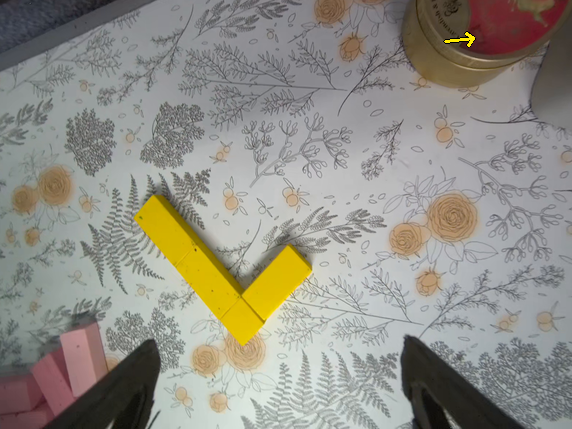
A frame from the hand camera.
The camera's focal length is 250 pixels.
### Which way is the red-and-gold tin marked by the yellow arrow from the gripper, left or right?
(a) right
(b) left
a

